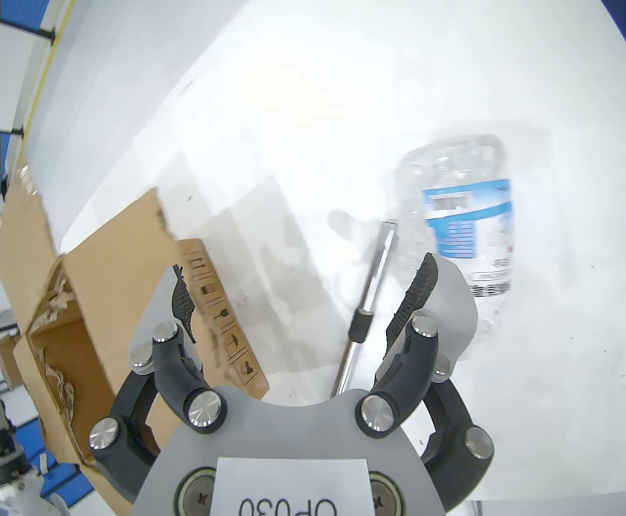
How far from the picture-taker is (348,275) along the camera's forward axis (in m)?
0.247

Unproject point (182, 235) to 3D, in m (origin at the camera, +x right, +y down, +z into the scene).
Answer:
(-0.179, -0.022, 0.354)

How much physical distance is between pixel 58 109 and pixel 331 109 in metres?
2.870

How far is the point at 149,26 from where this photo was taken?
1.205m

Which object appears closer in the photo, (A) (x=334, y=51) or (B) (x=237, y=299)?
(A) (x=334, y=51)

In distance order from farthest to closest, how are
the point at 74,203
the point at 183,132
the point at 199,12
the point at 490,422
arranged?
the point at 74,203 → the point at 199,12 → the point at 183,132 → the point at 490,422

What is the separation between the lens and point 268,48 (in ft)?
0.797

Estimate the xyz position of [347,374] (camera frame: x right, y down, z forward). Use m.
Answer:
(0.050, 0.132, 0.246)

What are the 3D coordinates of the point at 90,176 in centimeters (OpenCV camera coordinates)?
(-159.3, -56.6, 171.5)

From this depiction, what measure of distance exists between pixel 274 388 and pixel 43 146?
3247mm

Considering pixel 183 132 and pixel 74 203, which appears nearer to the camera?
pixel 183 132

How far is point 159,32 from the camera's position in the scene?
1.179 metres

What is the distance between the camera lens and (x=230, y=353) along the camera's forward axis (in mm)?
296

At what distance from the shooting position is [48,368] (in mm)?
344

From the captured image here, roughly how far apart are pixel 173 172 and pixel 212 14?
3.983 feet

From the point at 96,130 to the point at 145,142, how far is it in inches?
73.02

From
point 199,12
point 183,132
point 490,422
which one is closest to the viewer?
point 490,422

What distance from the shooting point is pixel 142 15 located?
1.221 m

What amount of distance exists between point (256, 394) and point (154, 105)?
5.203 feet

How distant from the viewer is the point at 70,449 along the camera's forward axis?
32.8 cm

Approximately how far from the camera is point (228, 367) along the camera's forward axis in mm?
283

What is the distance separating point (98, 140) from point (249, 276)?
6.705 ft

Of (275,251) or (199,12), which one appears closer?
(275,251)
